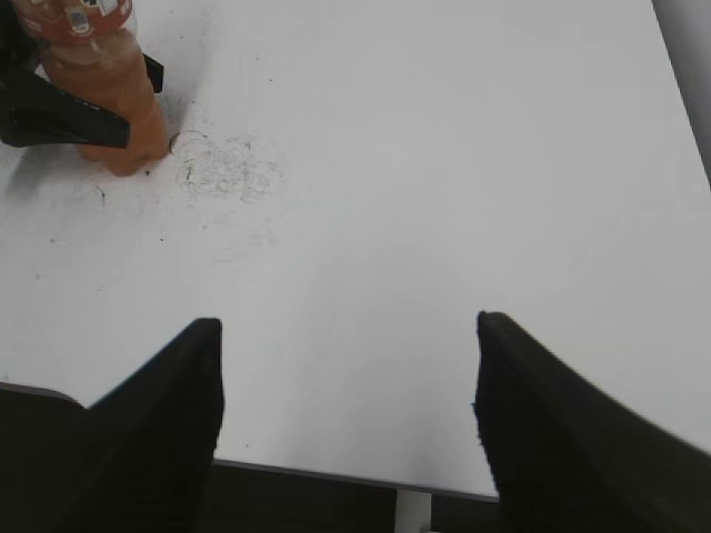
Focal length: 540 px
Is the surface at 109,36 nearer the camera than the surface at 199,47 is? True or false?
true
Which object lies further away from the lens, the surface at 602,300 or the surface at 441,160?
surface at 441,160
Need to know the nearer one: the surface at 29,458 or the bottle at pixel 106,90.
surface at 29,458
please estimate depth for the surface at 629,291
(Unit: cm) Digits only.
36.5
